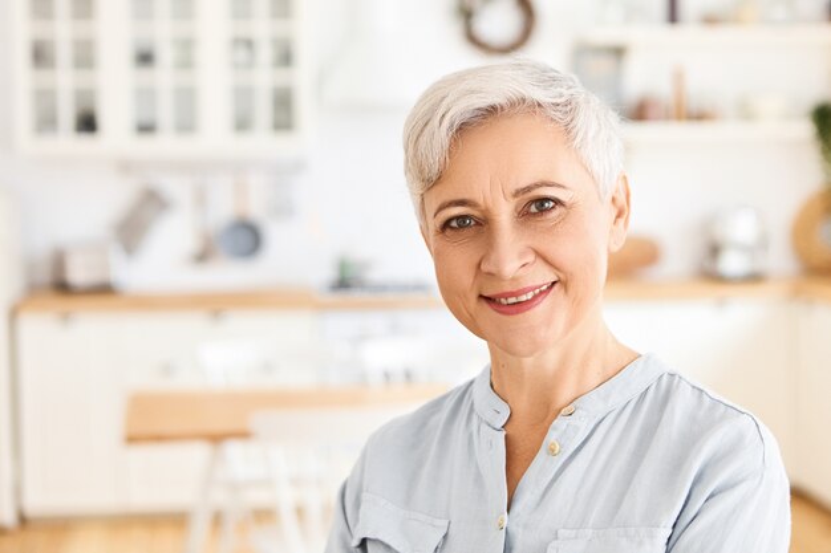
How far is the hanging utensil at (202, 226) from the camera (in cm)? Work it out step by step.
Endpoints: (205, 181), (203, 263)
True size ≈ 36.6 cm
Apparent size = √((205 − 203)² + (263 − 181)²) = 82 px
Focal length ≈ 1230 px
Depth = focal length × true size ÷ apparent size = 1230 × 36.6 ÷ 82 = 549.0 cm
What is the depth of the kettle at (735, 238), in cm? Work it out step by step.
Endpoints: (735, 206), (735, 280)
True size ≈ 32.8 cm
Apparent size = 280 − 206 = 74 px
Depth = focal length × true size ÷ apparent size = 1230 × 32.8 ÷ 74 = 545.2 cm
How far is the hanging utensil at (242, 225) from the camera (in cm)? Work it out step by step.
Endpoints: (245, 174), (221, 254)
True size ≈ 37.7 cm
Apparent size = √((245 − 221)² + (254 − 174)²) = 84 px
Depth = focal length × true size ÷ apparent size = 1230 × 37.7 ÷ 84 = 552.0 cm
